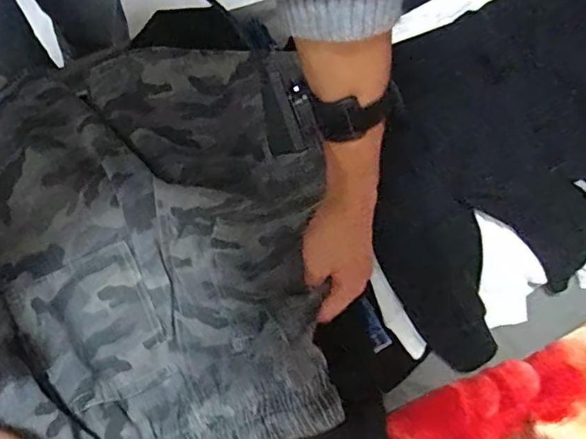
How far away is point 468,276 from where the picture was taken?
28.97 inches

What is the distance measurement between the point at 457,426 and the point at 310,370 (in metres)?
0.278

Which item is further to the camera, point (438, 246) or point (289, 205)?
point (438, 246)

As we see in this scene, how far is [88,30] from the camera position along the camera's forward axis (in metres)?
0.785

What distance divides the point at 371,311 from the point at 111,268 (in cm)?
32.1

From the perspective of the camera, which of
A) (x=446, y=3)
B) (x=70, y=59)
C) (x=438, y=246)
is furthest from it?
(x=70, y=59)

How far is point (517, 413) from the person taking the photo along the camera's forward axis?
72.5 cm

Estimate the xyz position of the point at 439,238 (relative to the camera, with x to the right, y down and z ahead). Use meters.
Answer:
(0.173, 0.022, 0.730)

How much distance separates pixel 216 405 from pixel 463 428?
1.033ft

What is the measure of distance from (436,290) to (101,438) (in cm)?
44.3

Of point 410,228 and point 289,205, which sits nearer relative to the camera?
point 289,205

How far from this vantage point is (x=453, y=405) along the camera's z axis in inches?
28.57

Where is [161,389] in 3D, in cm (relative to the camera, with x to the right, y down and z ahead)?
(-14.7, 18.6, 58.3)

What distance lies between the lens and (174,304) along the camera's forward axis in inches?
23.60

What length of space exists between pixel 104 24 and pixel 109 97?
0.735 ft

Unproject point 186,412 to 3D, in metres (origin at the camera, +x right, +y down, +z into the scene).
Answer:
(-0.118, 0.205, 0.573)

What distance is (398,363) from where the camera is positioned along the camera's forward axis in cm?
71.9

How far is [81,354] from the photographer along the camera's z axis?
1.818 feet

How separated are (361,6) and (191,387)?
42.1 centimetres

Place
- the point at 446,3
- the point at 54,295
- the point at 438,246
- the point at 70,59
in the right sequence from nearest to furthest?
the point at 54,295 < the point at 438,246 < the point at 446,3 < the point at 70,59

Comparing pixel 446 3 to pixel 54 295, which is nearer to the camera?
pixel 54 295

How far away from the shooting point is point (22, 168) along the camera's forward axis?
575 mm

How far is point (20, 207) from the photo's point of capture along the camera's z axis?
22.59 inches
